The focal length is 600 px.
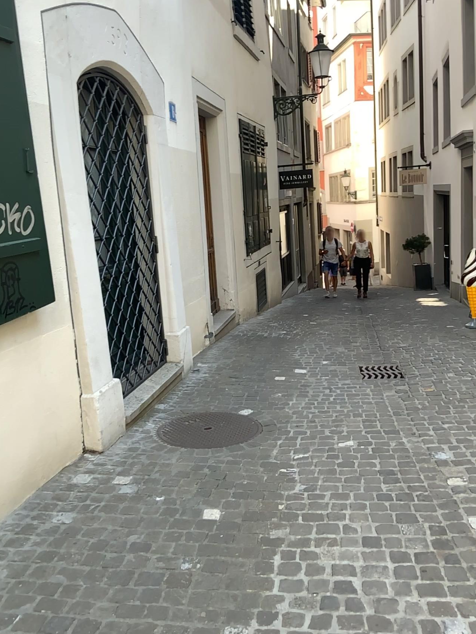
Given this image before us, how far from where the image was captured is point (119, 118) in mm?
4486

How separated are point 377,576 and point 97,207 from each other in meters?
2.86

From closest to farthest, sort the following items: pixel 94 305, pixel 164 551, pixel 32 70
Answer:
pixel 164 551
pixel 32 70
pixel 94 305

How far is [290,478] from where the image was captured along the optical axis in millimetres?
3250

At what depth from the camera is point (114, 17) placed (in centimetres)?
404

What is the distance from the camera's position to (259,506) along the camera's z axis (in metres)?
2.95

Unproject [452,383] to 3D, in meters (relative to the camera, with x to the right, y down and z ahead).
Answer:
(1.66, 0.52, 4.61)

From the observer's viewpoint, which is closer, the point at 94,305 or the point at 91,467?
the point at 91,467

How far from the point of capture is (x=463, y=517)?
8.86ft

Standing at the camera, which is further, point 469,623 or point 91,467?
point 91,467

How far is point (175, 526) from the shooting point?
279cm

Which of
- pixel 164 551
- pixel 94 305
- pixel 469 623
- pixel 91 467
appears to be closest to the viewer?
pixel 469 623

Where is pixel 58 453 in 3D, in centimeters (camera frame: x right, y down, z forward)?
(-101, 77, 341)

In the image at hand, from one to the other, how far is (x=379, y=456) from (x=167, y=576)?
1525mm

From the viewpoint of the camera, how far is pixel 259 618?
7.04 feet

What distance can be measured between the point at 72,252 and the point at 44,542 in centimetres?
164

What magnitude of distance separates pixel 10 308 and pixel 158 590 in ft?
4.70

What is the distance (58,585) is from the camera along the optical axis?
2.39 meters

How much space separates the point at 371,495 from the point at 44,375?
6.01 feet

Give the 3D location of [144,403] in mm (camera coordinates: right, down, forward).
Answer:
(-708, 657, 4581)

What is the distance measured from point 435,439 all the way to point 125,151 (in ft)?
10.1

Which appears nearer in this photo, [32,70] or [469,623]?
[469,623]

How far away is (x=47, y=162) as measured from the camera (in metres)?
3.26
